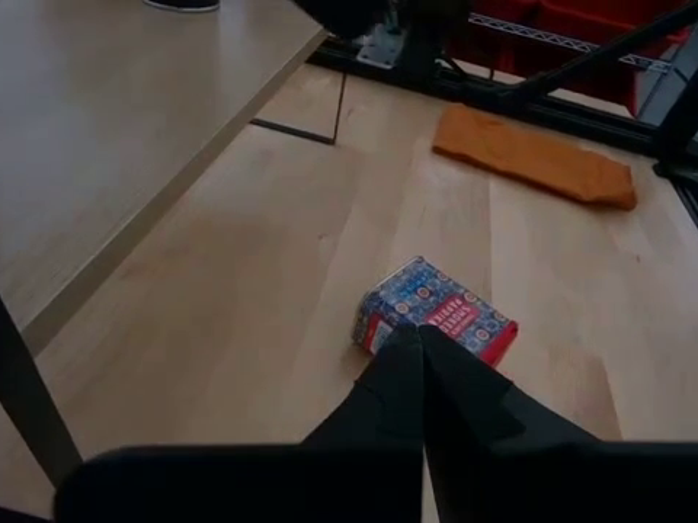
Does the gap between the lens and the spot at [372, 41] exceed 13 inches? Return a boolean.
True
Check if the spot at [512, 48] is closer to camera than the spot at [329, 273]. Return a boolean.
False
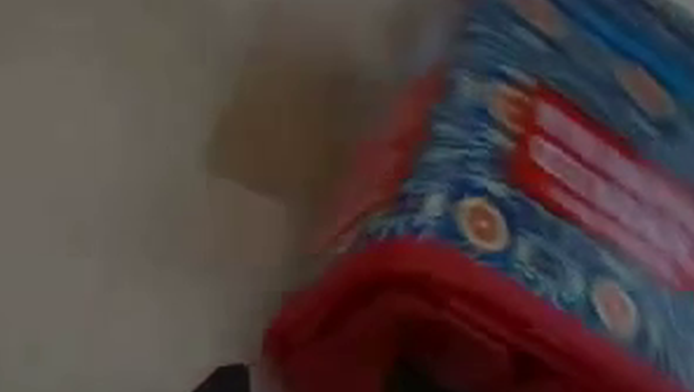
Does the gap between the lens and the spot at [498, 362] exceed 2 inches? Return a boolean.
True
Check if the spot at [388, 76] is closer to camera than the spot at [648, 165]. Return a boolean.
False
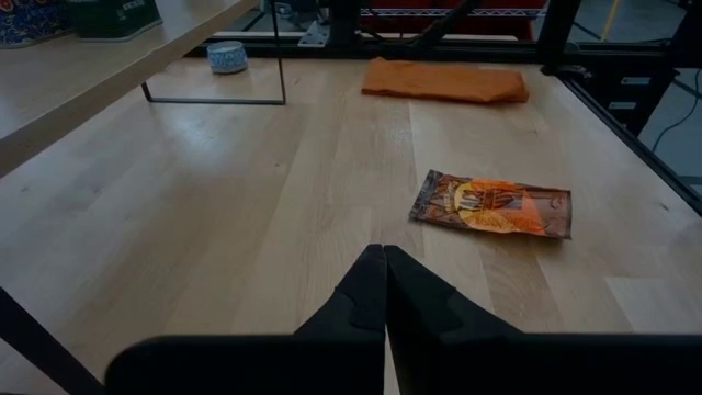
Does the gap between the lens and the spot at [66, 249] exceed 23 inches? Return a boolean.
False
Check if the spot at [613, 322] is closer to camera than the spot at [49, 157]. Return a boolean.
True
